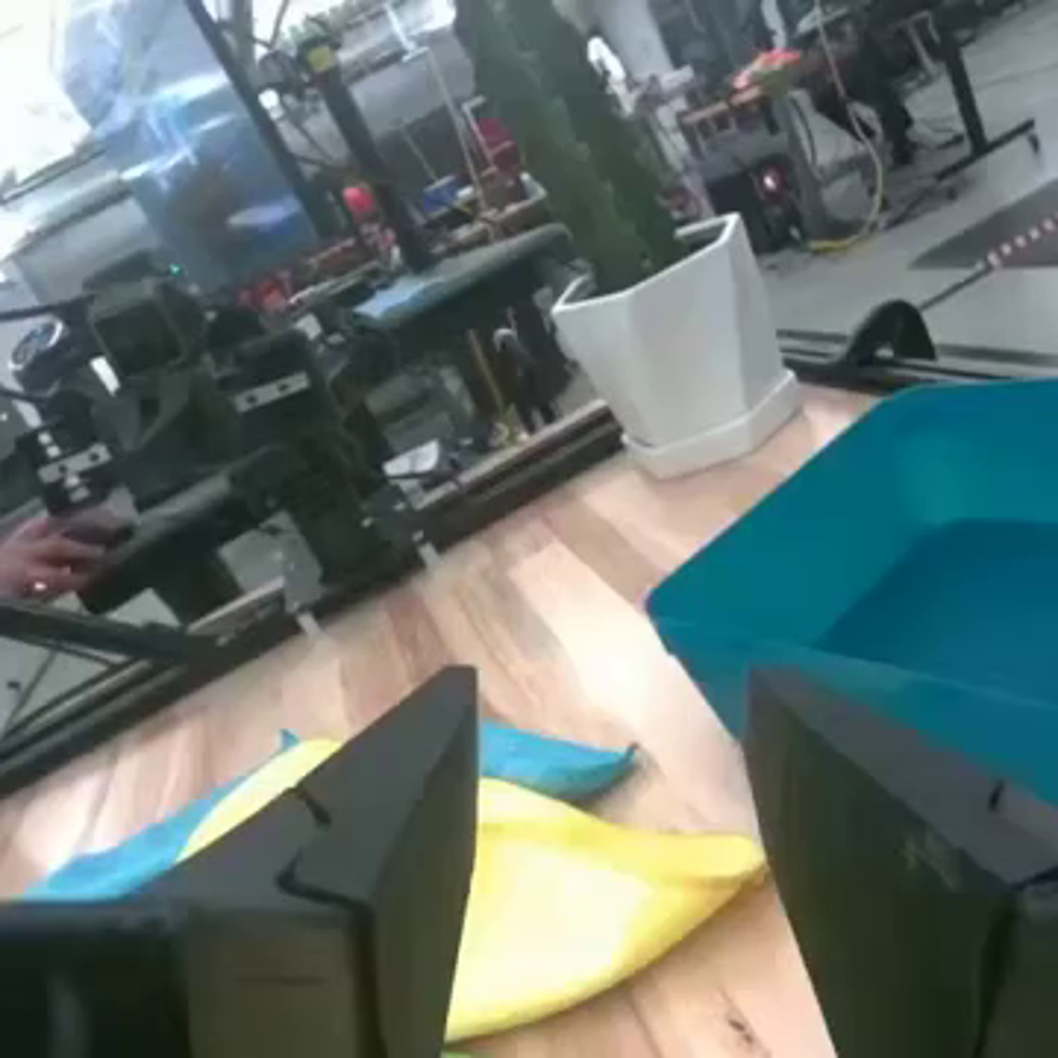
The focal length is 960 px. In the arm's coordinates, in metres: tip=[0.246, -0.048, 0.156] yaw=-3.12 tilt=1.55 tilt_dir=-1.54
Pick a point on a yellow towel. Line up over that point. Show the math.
Yellow towel: at (592, 891)
Spot straight below the gripper: below the picture
Gap right in the picture ≈ -0.057 m
Gap up in the picture ≈ 0.164 m
Picture right, in the arm's axes = (cos(yaw), sin(yaw)) = (cos(-3.12), sin(-3.12)) = (-1.000, -0.022)
Picture up, in the arm's axes = (-sin(yaw), cos(yaw)) = (0.022, -1.000)
Move = gap right × picture right + gap up × picture up = -0.057 × (-1.000, -0.022) + 0.164 × (0.022, -1.000) = (0.061, -0.163) m
Goal = tip + move = (0.246, -0.048) + (0.061, -0.163) = (0.307, -0.211) m
Distance to move = √(0.061² + (-0.163)²) = 0.174 m
Lined up already (within 0.02 m)? 0.174 ≥ 0.02, so no
